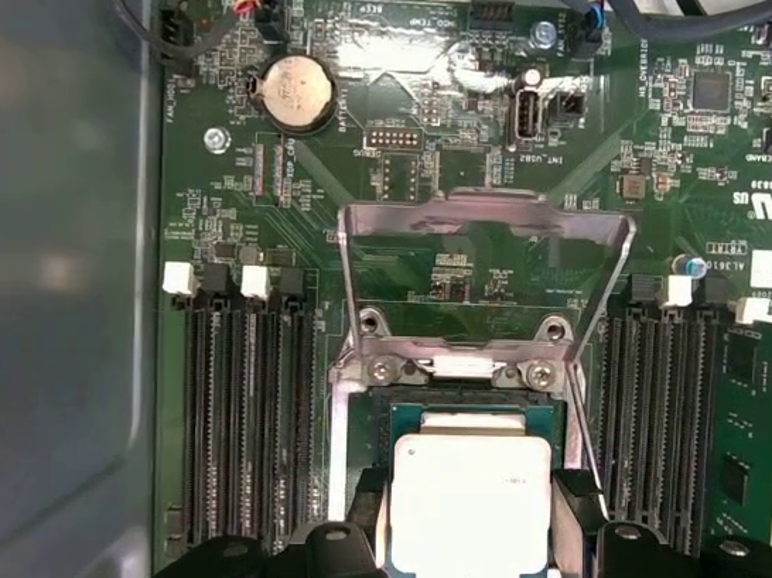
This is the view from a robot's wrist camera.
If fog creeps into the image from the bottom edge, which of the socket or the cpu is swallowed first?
The cpu.
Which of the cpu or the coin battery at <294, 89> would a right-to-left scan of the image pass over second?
The coin battery.
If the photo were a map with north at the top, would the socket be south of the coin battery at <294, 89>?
Yes.
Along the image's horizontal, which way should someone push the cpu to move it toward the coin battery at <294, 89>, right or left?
Left.
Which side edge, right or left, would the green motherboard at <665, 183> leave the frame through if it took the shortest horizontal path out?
Right.
